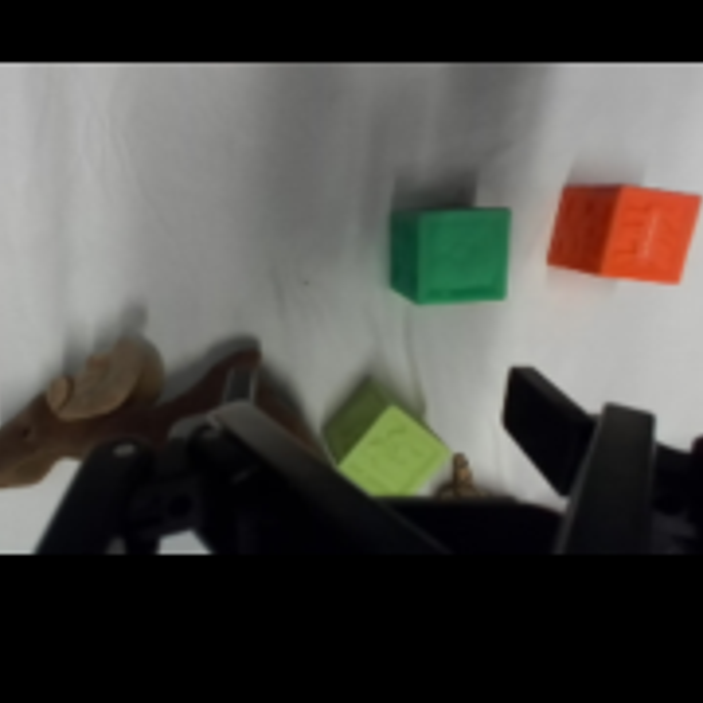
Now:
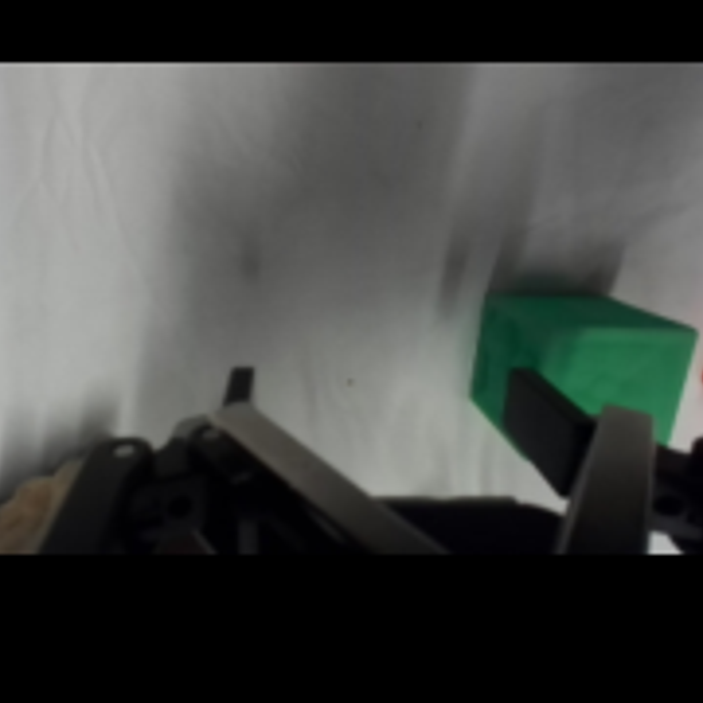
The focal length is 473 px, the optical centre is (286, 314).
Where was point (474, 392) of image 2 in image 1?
[392, 280]
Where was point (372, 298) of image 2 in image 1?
[315, 219]
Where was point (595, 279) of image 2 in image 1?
[462, 194]
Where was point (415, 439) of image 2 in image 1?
[356, 319]
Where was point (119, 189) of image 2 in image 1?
[137, 156]
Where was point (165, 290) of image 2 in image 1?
[173, 224]
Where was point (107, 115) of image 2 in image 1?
[126, 106]
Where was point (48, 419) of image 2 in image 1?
[96, 325]
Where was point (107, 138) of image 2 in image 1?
[127, 122]
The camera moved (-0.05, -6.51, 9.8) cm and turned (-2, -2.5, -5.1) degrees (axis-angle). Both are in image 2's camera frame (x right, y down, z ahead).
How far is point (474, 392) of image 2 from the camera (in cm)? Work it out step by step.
Match in image 1: (392, 280)
Lens distortion: small
Corrected for the turn = (392, 280) rotated by (2, 2.5, 5.1) degrees = (418, 274)
Disparity in y = 274 − 392 = -118 px
Pixels from centre = 274 − 314 = -40 px
Depth = (focal length × move down − pixels from centre × move ahead) / disparity = (473 × (-6.51) − (-40) × 9.8) / (-118) = (-3079.23 − (-392)) / (-118) = -2687.23 / (-118) = 22.8 cm
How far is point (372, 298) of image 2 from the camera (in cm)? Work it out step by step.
Match in image 1: (315, 219)
Lens distortion: small
Corrected for the turn = (315, 219) rotated by (2, 2.5, 5.1) degrees = (345, 205)
Disparity in y = 205 − 298 = -93 px
Pixels from centre = 205 − 314 = -109 px
Depth = (focal length × move down − pixels from centre × move ahead) / disparity = (473 × (-6.51) − (-109) × 9.8) / (-93) = (-3079.23 − (-1068.2)) / (-93) = -2011.03 / (-93) = 21.6 cm
